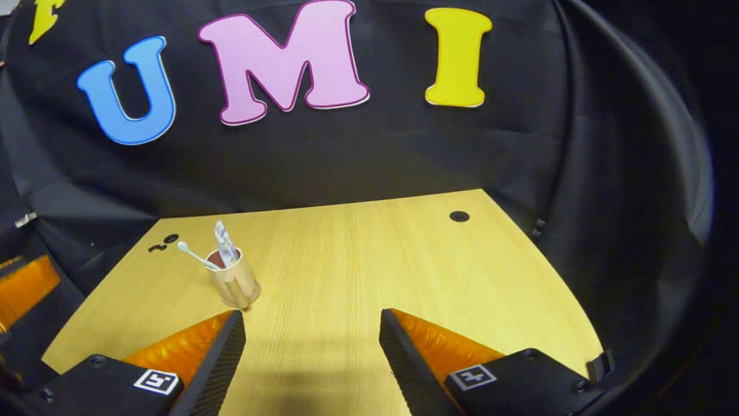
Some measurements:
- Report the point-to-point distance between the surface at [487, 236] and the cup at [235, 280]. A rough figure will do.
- 0.57 metres
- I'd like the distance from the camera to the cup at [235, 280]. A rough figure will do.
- 0.43 metres
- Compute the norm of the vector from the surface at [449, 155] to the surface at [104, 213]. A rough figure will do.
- 1.16 metres
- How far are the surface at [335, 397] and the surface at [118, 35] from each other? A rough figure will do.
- 0.96 metres
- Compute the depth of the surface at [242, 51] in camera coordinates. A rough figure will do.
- 0.46 metres
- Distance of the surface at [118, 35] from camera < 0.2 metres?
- no
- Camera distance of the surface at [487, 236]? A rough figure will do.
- 0.63 metres
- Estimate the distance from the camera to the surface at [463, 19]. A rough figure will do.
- 0.49 metres
